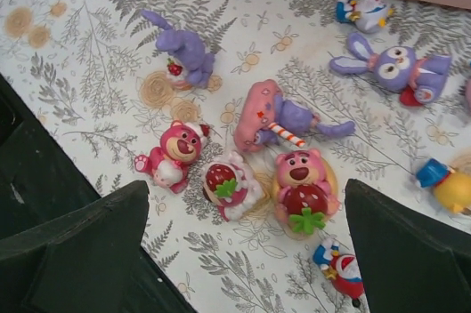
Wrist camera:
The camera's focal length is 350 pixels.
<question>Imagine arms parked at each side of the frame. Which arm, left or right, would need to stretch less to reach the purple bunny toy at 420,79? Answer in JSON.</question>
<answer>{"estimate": "right"}</answer>
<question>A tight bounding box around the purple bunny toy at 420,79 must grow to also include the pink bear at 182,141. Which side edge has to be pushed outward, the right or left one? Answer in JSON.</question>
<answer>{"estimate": "left"}</answer>
